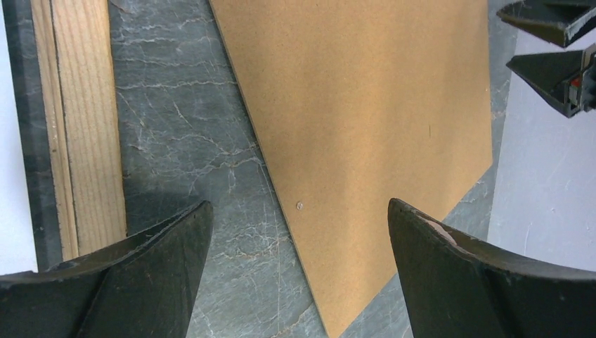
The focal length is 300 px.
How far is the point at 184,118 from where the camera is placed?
0.139 metres

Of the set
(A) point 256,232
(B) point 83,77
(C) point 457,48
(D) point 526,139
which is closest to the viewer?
(B) point 83,77

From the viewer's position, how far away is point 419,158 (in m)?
0.272

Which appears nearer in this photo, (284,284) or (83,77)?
(83,77)

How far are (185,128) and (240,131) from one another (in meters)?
0.028

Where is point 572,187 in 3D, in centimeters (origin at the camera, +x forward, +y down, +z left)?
(38.2, 2.3, -34.2)

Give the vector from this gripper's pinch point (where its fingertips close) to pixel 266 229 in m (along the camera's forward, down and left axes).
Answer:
(0.028, 0.016, 0.019)

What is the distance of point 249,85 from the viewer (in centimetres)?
15.6

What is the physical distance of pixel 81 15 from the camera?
9.5 cm

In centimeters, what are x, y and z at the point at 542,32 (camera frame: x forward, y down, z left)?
(24.8, -11.3, -19.8)

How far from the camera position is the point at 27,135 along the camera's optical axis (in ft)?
0.345

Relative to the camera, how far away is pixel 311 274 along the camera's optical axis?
8.02 inches

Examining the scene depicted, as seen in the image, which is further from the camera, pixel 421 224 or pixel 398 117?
pixel 398 117

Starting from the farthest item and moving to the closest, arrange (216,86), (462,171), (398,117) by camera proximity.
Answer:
(462,171) → (398,117) → (216,86)

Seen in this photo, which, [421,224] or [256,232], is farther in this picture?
[256,232]

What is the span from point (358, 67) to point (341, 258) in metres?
0.135

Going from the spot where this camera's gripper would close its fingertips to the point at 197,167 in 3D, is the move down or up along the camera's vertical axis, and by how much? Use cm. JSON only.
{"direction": "up", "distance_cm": 2.0}

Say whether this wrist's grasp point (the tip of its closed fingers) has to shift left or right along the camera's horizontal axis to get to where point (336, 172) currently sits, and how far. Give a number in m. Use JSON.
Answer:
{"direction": "right", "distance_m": 0.024}

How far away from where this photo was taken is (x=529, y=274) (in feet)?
0.204

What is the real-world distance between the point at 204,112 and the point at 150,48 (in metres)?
0.034

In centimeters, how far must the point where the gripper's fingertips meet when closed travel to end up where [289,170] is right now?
3.4

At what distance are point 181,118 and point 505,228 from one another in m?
0.471

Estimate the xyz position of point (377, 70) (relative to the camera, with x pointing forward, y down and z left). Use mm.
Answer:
(218, -72, -54)

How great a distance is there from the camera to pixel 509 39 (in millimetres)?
379

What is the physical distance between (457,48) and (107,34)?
0.293 m

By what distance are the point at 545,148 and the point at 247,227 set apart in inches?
16.87

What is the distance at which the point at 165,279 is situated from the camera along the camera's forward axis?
9.7 centimetres
